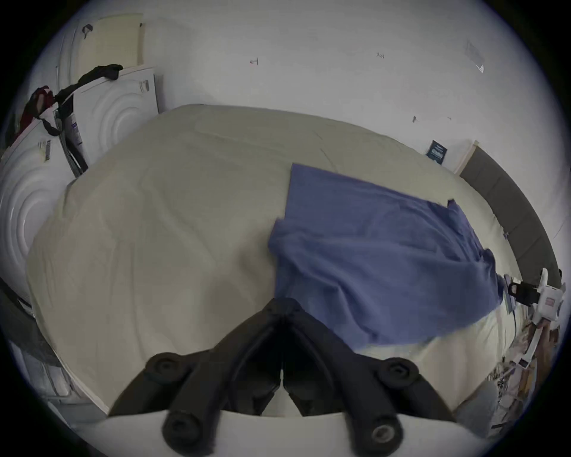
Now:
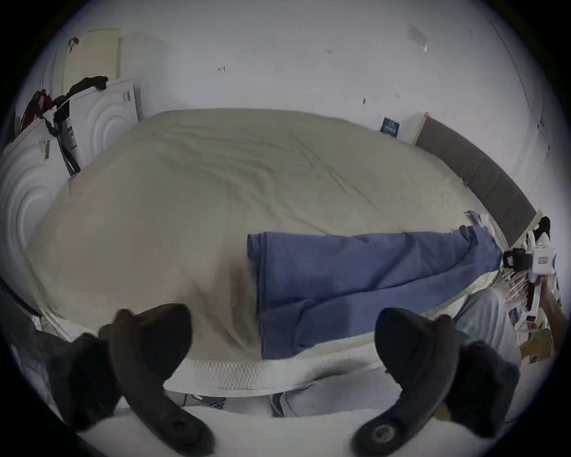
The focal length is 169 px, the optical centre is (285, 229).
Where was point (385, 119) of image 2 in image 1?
[433, 142]
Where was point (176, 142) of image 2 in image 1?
[178, 159]
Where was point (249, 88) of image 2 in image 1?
[285, 87]
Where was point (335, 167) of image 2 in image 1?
[385, 236]
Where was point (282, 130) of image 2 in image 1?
[320, 154]
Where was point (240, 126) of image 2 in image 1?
[264, 141]
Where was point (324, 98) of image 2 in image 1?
[370, 109]
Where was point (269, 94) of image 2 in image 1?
[308, 96]
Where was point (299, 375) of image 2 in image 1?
out of view
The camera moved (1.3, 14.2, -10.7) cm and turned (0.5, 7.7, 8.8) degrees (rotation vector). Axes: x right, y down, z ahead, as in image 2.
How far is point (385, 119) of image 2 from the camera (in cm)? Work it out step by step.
Match in image 1: (433, 142)
Lens distortion: too large to triangulate
Depth by eye ≈ 98.4 cm
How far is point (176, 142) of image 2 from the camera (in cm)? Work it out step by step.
Match in image 1: (178, 159)
Lens distortion: too large to triangulate
Depth by eye ≈ 38.3 cm
